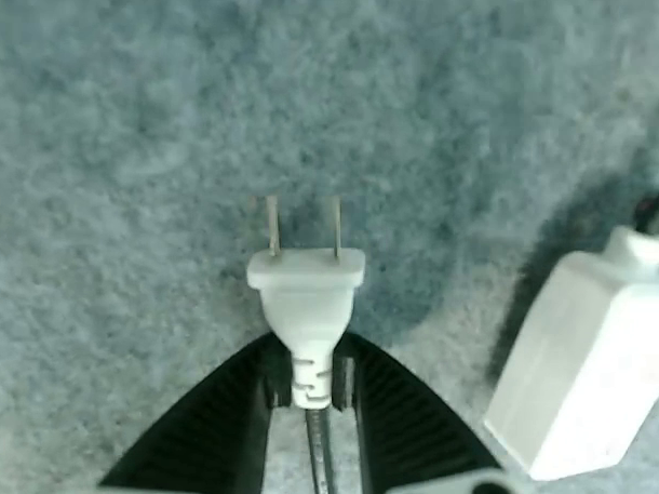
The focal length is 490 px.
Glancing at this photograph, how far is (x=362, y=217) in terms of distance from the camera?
0.347 feet

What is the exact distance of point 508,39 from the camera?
0.091 metres

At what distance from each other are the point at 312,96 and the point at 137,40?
32 millimetres

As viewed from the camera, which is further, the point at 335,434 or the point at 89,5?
the point at 335,434

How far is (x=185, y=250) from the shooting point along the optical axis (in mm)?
106

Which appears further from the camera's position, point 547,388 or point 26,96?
point 547,388

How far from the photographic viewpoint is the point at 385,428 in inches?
3.61

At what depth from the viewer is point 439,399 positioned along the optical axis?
9.7 cm

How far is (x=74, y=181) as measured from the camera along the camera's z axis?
0.098 metres

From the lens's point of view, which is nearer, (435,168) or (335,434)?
(435,168)

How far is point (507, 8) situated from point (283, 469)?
0.421 feet

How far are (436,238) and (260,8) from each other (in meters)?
0.058

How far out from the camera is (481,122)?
0.321 ft

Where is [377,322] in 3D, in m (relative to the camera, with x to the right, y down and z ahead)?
(0.012, 0.019, 0.119)

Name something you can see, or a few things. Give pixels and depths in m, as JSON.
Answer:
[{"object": "two-prong plug", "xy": [307, 281], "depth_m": 0.101}, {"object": "nearby outlet socket", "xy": [588, 366], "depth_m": 0.108}]

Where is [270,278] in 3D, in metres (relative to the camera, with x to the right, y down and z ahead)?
(-0.012, 0.006, 0.101)

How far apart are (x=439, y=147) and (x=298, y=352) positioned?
5.3 cm

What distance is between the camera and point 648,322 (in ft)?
0.347
